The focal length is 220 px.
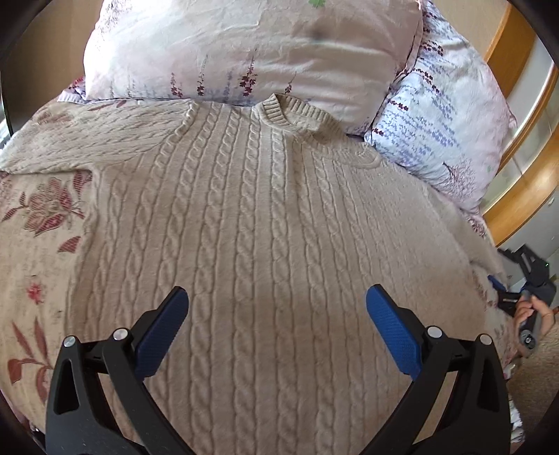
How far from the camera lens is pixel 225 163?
199mm

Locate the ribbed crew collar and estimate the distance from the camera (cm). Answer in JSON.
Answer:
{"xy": [290, 115], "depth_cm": 27.6}

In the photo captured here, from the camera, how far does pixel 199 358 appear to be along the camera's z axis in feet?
0.339

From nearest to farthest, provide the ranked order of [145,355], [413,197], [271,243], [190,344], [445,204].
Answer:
[145,355] → [190,344] → [271,243] → [413,197] → [445,204]

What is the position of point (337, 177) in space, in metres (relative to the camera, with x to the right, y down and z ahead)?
(0.071, -0.061, 0.246)

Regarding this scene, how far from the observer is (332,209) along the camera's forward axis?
208 mm

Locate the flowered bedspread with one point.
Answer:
[38, 224]

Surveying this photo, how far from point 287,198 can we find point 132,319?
0.160 metres

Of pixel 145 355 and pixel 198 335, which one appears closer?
pixel 145 355

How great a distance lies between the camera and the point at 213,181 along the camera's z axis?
18.2 cm

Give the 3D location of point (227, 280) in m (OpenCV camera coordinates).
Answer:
(-0.033, 0.034, 0.136)

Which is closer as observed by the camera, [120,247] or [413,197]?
[120,247]

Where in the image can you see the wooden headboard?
[524,196]

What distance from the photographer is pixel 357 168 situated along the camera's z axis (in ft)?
0.911

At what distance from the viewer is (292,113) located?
274 mm

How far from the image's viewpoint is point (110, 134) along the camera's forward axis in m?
0.174

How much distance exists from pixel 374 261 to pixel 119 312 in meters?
0.210

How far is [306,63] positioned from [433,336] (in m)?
0.302

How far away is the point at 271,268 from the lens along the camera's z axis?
15.2 centimetres

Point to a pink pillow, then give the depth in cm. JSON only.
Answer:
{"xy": [251, 45], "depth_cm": 18.6}

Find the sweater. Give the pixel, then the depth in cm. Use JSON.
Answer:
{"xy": [265, 224], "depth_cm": 17.1}

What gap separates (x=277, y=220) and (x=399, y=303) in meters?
0.138
